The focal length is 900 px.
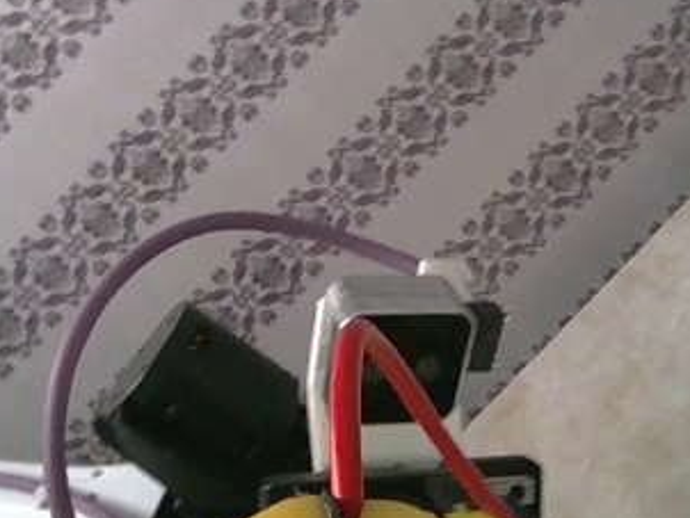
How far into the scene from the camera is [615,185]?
80.8 centimetres

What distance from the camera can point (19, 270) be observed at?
736 mm

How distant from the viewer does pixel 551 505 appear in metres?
0.623

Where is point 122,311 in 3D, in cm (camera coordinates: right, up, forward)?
(-18.6, -4.3, 75.6)

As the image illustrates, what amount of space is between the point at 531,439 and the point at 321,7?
0.378 metres

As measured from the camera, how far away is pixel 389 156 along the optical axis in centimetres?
76.5

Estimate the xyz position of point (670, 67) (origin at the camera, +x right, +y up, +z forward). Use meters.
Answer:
(0.289, 0.171, 0.789)

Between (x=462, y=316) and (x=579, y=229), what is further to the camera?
(x=579, y=229)

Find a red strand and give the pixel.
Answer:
(348, 434)

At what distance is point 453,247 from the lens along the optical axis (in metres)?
0.797

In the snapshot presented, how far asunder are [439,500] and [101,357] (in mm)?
540

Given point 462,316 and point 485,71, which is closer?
point 462,316

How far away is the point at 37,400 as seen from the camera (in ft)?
2.518

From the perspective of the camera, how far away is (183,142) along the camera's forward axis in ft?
2.401

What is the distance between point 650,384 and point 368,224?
10.57 inches

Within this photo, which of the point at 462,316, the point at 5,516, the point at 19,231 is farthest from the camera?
the point at 19,231

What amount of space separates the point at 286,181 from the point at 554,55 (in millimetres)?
254

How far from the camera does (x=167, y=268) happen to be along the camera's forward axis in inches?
29.64
